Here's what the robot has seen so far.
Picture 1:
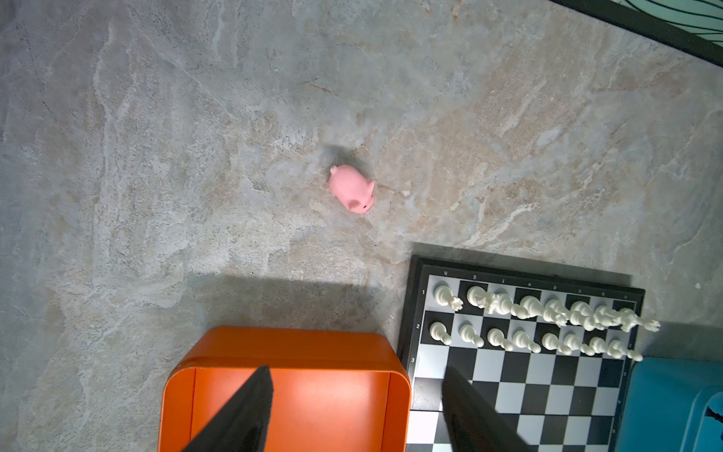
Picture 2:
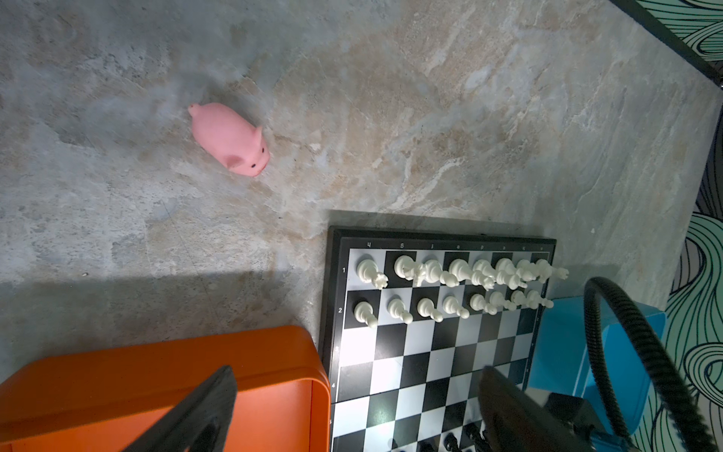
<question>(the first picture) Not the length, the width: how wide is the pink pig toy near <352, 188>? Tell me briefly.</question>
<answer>2.9 centimeters, roughly.</answer>
